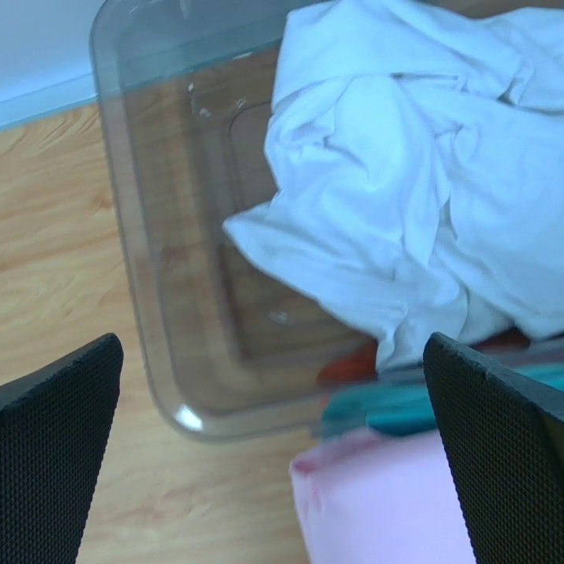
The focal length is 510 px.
fingers to the white cloth at [483, 208] how far
Tell me briefly.
268 mm in a straight line.
